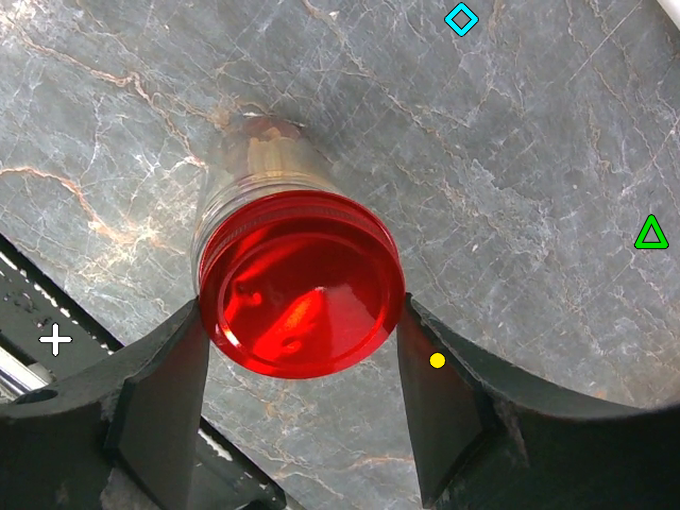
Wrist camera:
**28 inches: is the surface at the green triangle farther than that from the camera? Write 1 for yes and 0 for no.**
0

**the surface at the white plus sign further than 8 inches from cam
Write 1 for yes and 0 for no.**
1

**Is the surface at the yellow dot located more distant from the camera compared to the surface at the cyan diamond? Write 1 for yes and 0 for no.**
0

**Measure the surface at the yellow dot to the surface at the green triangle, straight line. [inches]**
12.3 inches

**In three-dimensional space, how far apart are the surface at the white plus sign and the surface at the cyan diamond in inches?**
11.7 inches

